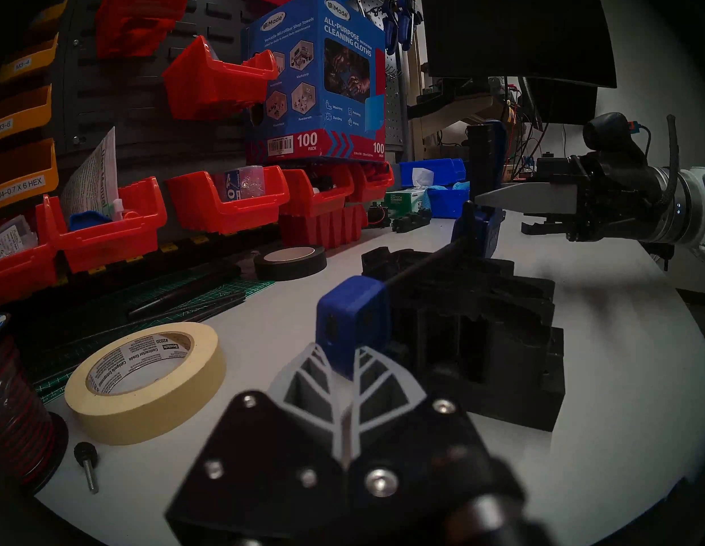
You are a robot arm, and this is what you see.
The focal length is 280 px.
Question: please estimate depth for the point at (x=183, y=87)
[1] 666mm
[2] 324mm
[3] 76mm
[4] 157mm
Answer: [2] 324mm

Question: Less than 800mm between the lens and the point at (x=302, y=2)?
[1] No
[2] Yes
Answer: [2] Yes

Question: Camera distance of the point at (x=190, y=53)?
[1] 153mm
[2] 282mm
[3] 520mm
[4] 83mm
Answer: [2] 282mm

